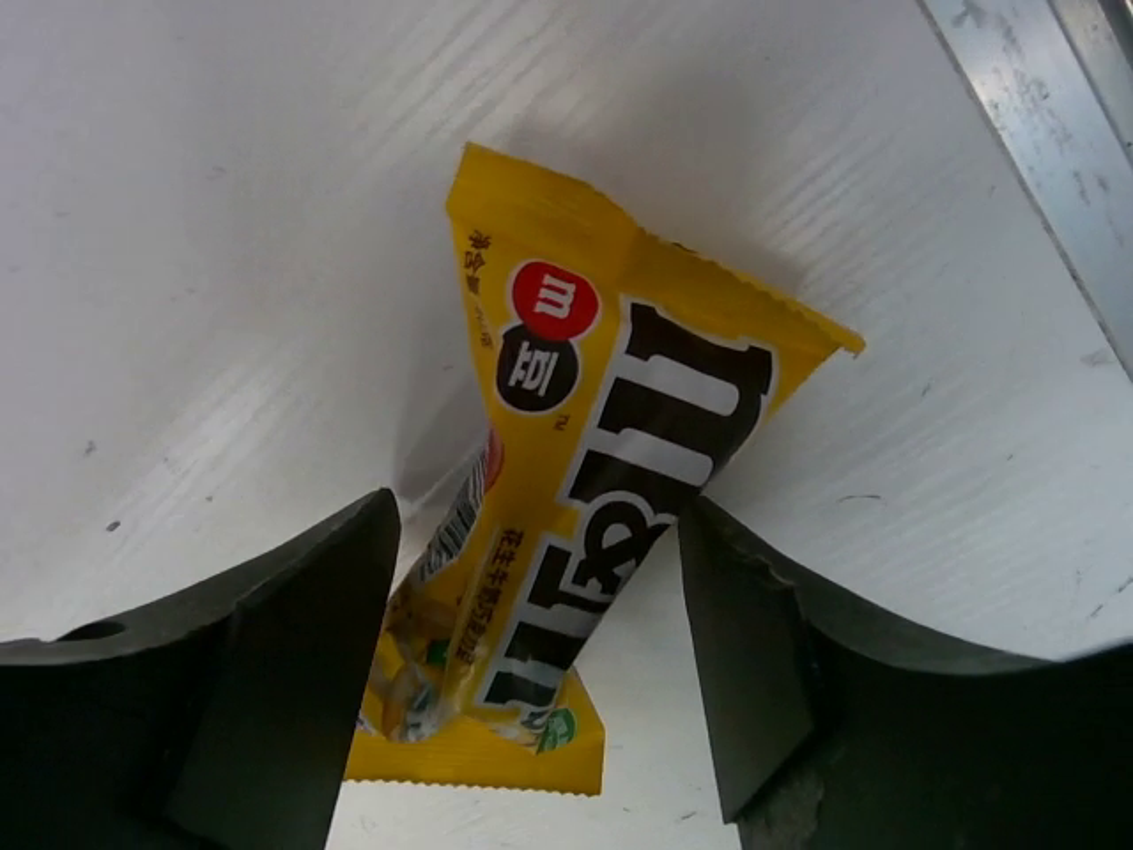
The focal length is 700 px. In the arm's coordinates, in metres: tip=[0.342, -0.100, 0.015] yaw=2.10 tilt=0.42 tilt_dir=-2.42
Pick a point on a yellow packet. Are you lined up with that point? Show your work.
Yellow packet: at (585, 498)
Spot straight below the gripper: (537, 512)
Offset right in the picture ≈ 0.012 m
Offset up in the picture ≈ 0.026 m
Picture right, in the arm's axes = (cos(yaw), sin(yaw)) = (cos(2.10), sin(2.10)) = (-0.505, 0.863)
Picture up, in the arm's axes = (-sin(yaw), cos(yaw)) = (-0.863, -0.505)
Move = offset right × picture right + offset up × picture up = 0.012 × (-0.505, 0.863) + 0.026 × (-0.863, -0.505) = (-0.028, -0.003) m
Goal = tip + move = (0.342, -0.100) + (-0.028, -0.003) = (0.314, -0.103) m
Length of the move = √((-0.028)² + (-0.003)²) = 0.028 m
Lined up (within 0.02 m)? 0.028 ≥ 0.02, so no
